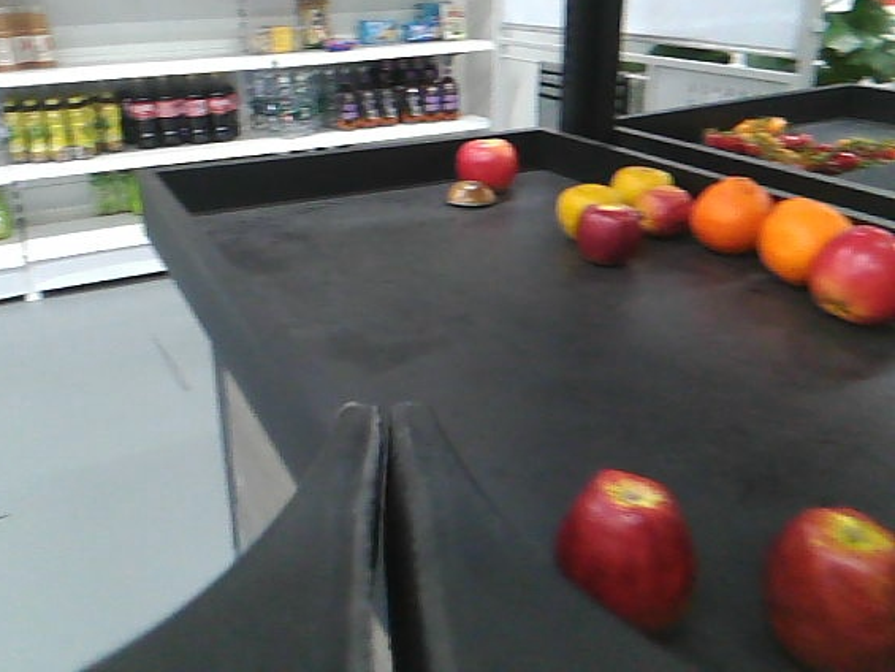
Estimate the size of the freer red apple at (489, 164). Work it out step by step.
Real size ≈ 9.5 cm
Edges: (457, 164), (517, 164)
Size in pixels = 517 − 457 = 60 px
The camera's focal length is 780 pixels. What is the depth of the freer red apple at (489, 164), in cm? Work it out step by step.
Distance = focal length × real size / size in pixels = 780 × 9.5 / 60 = 123.5 cm
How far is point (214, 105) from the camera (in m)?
2.84
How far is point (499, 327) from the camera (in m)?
0.80
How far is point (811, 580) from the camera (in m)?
0.40
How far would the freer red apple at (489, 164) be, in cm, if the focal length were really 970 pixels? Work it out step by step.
Distance = focal length × real size / size in pixels = 970 × 9.5 / 60 = 153.6 cm
